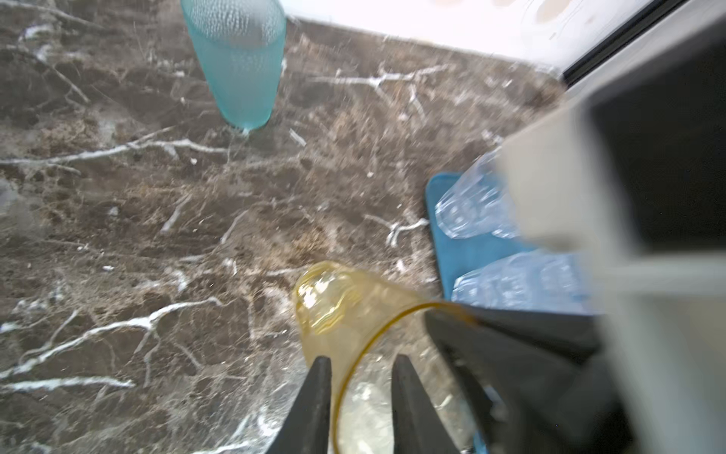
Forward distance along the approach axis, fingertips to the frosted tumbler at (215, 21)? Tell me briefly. 21.9cm.
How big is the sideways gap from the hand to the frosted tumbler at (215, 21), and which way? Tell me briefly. 12.9cm left.
